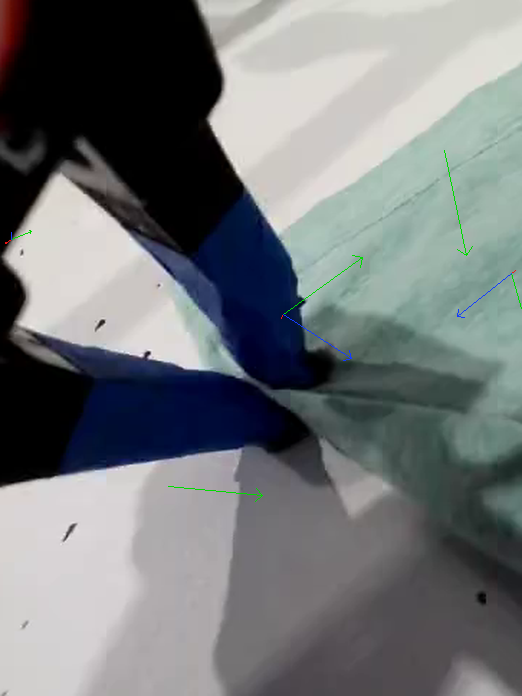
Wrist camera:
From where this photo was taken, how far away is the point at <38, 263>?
About 28.4 cm.

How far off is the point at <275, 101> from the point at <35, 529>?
Around 18.9 cm, point to point.

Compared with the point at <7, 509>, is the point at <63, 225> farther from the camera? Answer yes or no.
Yes

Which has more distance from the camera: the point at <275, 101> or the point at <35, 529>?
It's the point at <275, 101>.

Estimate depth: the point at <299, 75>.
Roughly 28.5 cm from the viewpoint.

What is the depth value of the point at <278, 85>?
Roughly 29.0 cm from the viewpoint.

